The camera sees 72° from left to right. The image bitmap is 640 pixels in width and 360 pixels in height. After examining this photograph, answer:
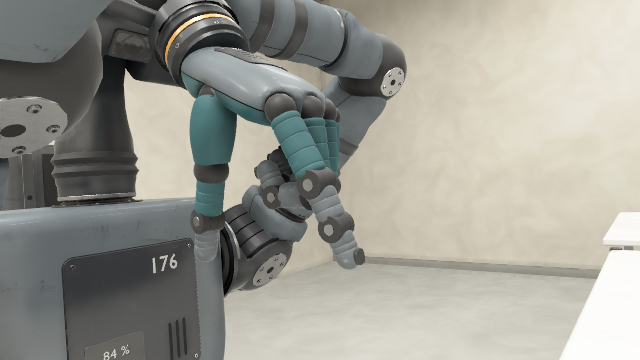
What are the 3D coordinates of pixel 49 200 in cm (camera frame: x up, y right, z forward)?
(-2.3, -30.2, 48.9)

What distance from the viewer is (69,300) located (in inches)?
13.56

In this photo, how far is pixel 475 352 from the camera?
107.98 inches

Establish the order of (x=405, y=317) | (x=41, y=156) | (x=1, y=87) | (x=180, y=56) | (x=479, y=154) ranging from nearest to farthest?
1. (x=1, y=87)
2. (x=180, y=56)
3. (x=41, y=156)
4. (x=405, y=317)
5. (x=479, y=154)

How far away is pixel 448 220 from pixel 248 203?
4957 mm

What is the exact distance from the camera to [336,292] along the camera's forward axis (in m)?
4.45

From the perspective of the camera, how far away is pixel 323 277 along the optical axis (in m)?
5.18

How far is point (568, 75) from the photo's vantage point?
4399mm

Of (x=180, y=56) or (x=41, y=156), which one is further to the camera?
(x=41, y=156)

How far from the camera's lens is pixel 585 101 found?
4.32 meters

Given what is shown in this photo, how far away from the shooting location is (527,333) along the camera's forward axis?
9.829ft

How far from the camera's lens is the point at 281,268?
1.867 feet

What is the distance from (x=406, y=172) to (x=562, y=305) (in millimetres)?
2427

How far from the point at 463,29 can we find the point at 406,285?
2.95 metres

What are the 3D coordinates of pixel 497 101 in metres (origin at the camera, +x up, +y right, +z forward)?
(0.863, 1.951, 4.821)

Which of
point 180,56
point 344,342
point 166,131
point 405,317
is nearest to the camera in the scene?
point 180,56

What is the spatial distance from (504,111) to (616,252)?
3359mm

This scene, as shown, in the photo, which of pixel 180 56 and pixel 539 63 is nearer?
pixel 180 56

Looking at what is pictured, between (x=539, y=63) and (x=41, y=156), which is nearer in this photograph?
(x=41, y=156)

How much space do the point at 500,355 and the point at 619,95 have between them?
9.673 feet

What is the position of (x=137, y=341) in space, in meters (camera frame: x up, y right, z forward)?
(-0.141, -0.159, 0.383)

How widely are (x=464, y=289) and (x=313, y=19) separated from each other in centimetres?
423.8

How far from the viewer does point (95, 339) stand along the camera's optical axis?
1.170ft
